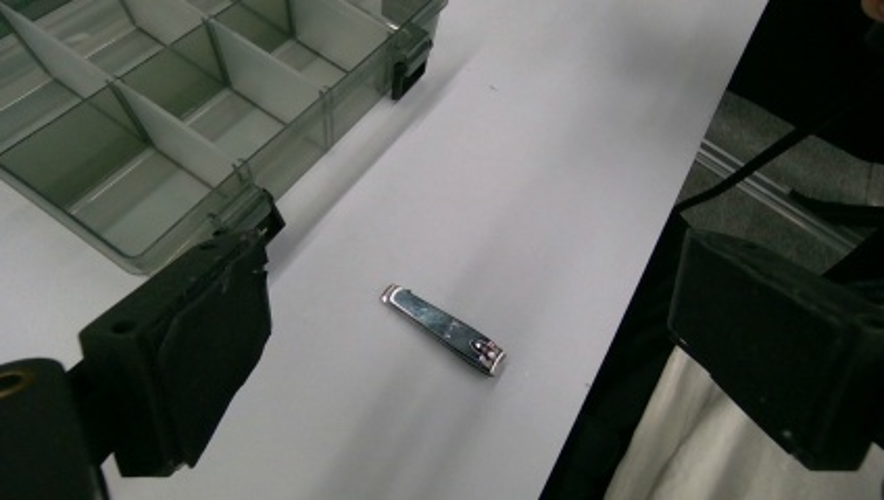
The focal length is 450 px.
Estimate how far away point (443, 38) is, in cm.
27.3
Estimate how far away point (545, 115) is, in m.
0.261
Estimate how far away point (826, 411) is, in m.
0.063
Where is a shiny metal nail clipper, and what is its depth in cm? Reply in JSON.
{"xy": [476, 348], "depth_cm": 18.6}
